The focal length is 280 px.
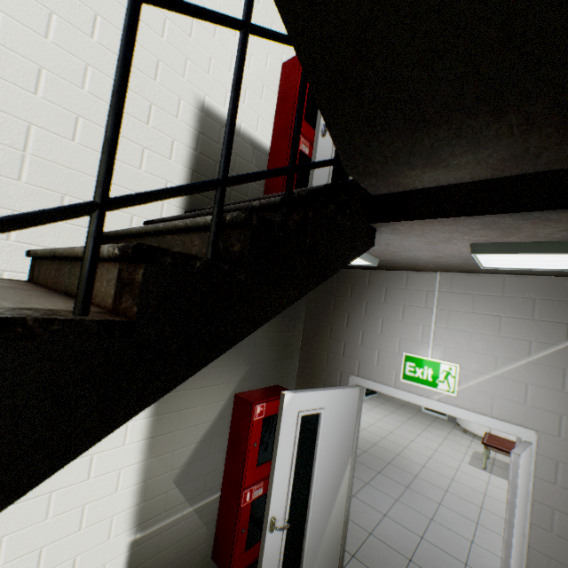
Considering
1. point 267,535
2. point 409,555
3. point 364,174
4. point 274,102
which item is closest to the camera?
point 364,174

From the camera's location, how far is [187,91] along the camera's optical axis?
7.44 ft

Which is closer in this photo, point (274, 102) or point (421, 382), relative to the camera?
point (421, 382)

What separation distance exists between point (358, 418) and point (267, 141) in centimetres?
318

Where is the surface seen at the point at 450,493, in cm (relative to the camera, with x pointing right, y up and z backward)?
(284, -358, -484)

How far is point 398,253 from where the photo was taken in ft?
6.97

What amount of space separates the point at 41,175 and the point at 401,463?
6857 millimetres

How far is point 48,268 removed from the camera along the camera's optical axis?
4.29 ft

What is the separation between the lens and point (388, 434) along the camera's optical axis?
6.88 metres

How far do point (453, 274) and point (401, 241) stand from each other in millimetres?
1203

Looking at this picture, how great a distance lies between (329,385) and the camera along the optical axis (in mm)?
3297

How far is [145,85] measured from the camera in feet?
6.64

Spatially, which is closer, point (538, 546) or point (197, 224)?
point (197, 224)

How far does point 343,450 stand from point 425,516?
264cm

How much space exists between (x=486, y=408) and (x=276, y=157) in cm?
297

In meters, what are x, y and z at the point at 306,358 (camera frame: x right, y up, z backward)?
(0.28, -0.94, -3.55)

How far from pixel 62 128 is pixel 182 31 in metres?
1.26

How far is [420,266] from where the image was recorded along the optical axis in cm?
255

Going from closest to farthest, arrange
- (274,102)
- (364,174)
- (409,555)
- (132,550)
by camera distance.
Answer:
(364,174)
(132,550)
(274,102)
(409,555)

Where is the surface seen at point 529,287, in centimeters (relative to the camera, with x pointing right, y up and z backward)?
(196, -2, -227)

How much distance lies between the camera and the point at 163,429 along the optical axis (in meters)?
2.31

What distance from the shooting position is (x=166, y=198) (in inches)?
28.5

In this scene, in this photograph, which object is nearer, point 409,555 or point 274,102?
point 274,102
